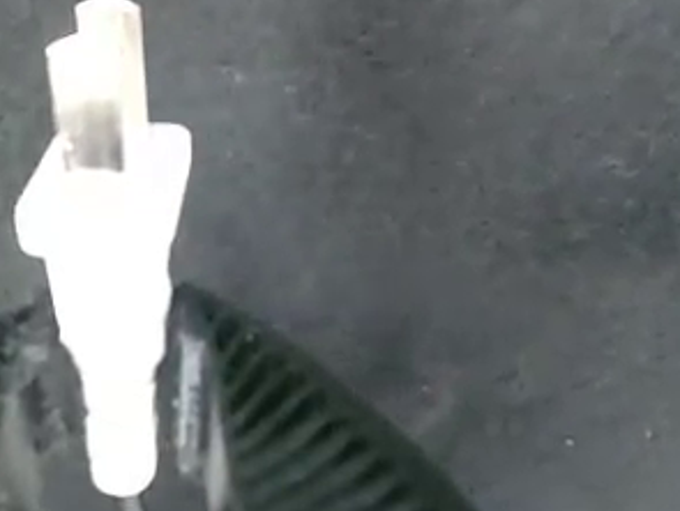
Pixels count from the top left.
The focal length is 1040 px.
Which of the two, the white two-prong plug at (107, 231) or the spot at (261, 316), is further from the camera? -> The spot at (261, 316).
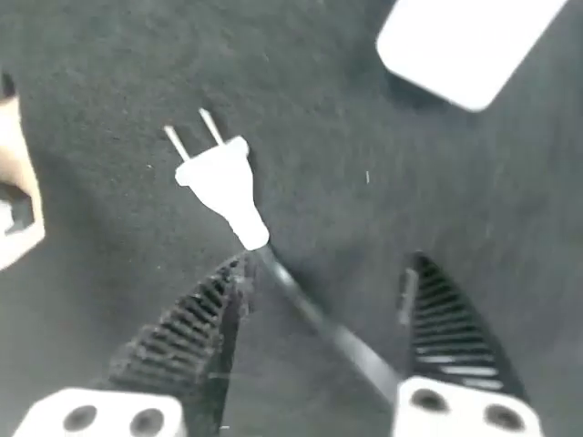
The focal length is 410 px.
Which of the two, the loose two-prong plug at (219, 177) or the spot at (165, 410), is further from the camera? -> The loose two-prong plug at (219, 177).
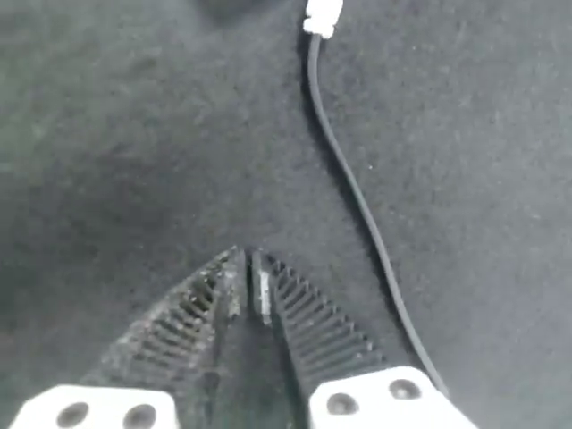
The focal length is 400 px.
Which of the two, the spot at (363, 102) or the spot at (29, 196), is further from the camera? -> The spot at (363, 102).
